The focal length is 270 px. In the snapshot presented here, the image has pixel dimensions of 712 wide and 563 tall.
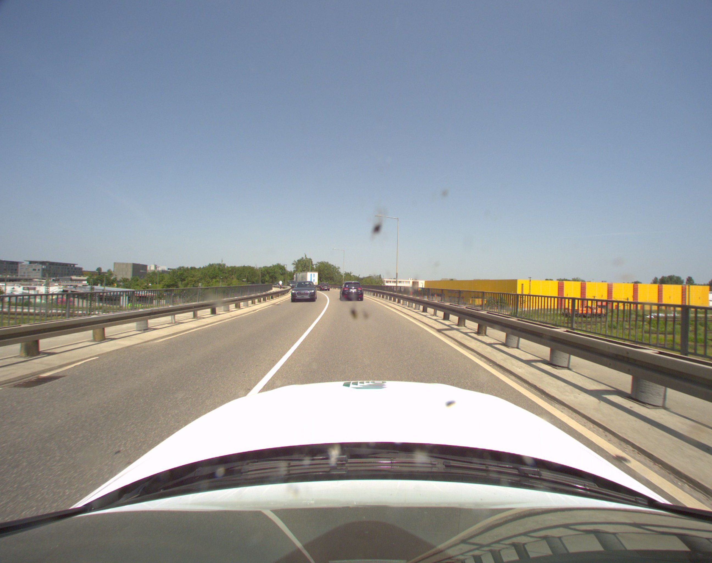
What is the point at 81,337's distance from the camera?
22.5 feet

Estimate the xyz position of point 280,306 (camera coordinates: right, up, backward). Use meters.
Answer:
(-5.40, -1.72, -17.81)

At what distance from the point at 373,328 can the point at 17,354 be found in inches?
314

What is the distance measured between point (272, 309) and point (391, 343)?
10.5 metres

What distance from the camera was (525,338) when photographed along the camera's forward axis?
4.83 m

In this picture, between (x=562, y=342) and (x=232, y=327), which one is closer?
(x=562, y=342)

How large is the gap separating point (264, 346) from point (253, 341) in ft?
2.63

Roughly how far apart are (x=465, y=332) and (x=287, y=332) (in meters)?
5.27

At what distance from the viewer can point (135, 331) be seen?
7763mm

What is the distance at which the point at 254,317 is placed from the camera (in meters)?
11.8

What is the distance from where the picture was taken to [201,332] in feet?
28.0

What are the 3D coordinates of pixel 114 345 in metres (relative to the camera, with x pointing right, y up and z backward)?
(-5.83, -1.55, -6.32)

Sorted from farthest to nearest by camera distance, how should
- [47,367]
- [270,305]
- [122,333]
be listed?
[270,305], [122,333], [47,367]

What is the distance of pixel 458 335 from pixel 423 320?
2843 mm

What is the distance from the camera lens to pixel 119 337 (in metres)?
7.08

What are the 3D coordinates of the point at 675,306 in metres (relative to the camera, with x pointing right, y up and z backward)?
(5.96, -0.49, -5.05)

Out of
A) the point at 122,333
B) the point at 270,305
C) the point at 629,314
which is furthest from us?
the point at 270,305

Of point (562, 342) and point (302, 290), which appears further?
point (302, 290)

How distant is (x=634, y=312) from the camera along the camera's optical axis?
580 cm

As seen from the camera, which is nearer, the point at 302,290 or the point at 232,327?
the point at 232,327

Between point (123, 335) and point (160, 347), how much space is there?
5.66 feet

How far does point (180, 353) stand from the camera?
590 cm

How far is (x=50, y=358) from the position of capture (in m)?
5.21
